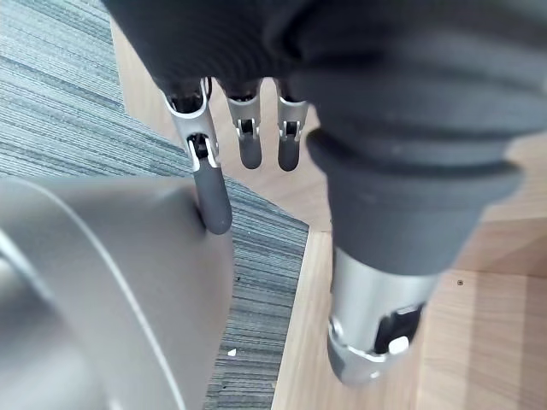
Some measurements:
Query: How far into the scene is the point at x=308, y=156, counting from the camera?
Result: The depth is 0.309 m.
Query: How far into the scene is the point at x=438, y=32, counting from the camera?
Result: The depth is 0.035 m.
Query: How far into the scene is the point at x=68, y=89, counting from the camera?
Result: The depth is 0.448 m.
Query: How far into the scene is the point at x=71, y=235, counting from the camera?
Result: The depth is 0.054 m.
